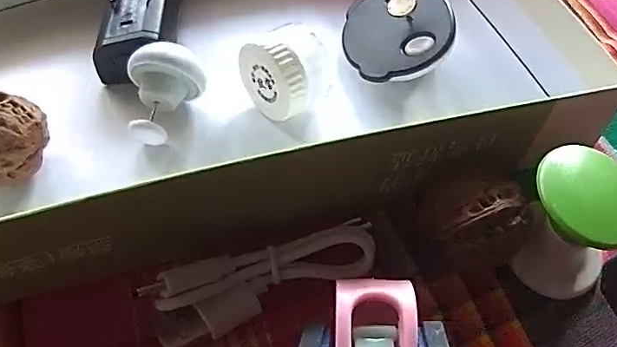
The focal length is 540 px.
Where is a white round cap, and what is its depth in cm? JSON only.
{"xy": [276, 78], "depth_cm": 15.1}
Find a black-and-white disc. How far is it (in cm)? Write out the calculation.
Position in the image: (399, 35)
Edge pixels: (346, 57), (450, 5)
Apparent size = √((450 - 346)² + (57 - 5)²) = 116 px
True size ≈ 4.1 cm
Distance from the camera = focal length × true size / apparent size = 540 × 4.1 / 116 = 19.1 cm
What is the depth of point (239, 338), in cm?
12.7
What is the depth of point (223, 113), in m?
0.167
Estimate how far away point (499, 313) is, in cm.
14.2
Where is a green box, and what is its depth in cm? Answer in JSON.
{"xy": [215, 221], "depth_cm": 12.7}
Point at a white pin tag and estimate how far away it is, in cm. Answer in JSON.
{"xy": [165, 82], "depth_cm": 14.9}
